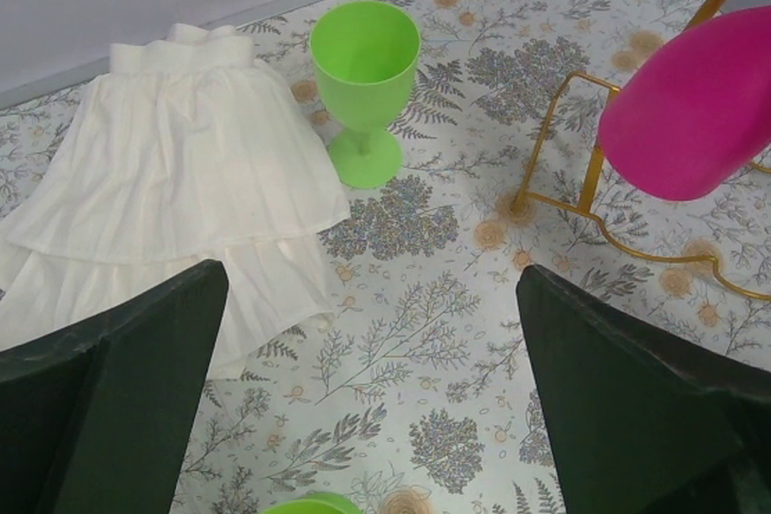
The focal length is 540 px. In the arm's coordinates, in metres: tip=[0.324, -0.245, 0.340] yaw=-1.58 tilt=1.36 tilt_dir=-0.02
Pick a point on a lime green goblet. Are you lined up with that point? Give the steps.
Lime green goblet: at (365, 40)
Where the gripper would land if lowered straight down: (347, 418)
Gap right in the picture ≈ 0.004 m
Gap up in the picture ≈ 0.275 m
Picture right, in the arm's axes = (cos(yaw), sin(yaw)) = (cos(-1.58), sin(-1.58)) = (-0.009, -1.000)
Picture up, in the arm's axes = (-sin(yaw), cos(yaw)) = (1.000, -0.009)
Move = gap right × picture right + gap up × picture up = 0.004 × (-0.009, -1.000) + 0.275 × (1.000, -0.009) = (0.275, -0.006) m
Target = tip + move = (0.324, -0.245) + (0.275, -0.006) = (0.599, -0.251) m
Distance to move = √(0.275² + (-0.006)²) = 0.275 m
Lined up (within 0.02 m)? 0.275 ≥ 0.02, so no
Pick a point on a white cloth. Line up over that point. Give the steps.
White cloth: at (189, 160)
Where the gripper would land if lowered straight down: (347, 418)
Gap right in the picture ≈ -0.146 m
Gap up in the picture ≈ 0.207 m
Picture right, in the arm's axes = (cos(yaw), sin(yaw)) = (cos(-1.58), sin(-1.58)) = (-0.009, -1.000)
Picture up, in the arm's axes = (-sin(yaw), cos(yaw)) = (1.000, -0.009)
Move = gap right × picture right + gap up × picture up = -0.146 × (-0.009, -1.000) + 0.207 × (1.000, -0.009) = (0.208, 0.144) m
Target = tip + move = (0.324, -0.245) + (0.208, 0.144) = (0.532, -0.101) m
Distance to move = √(0.208² + 0.144²) = 0.253 m
Lined up before the move (within 0.02 m)? 0.253 ≥ 0.02, so no
